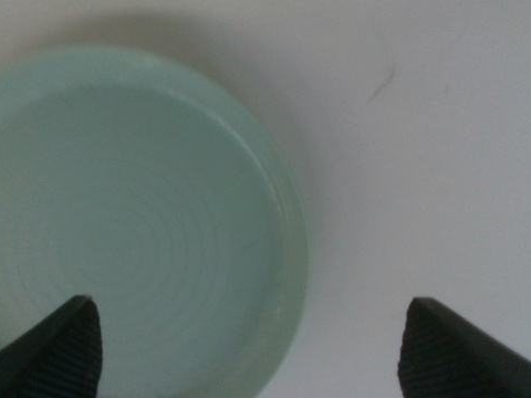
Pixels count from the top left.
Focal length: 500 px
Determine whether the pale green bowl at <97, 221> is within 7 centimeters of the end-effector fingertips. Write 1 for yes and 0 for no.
0

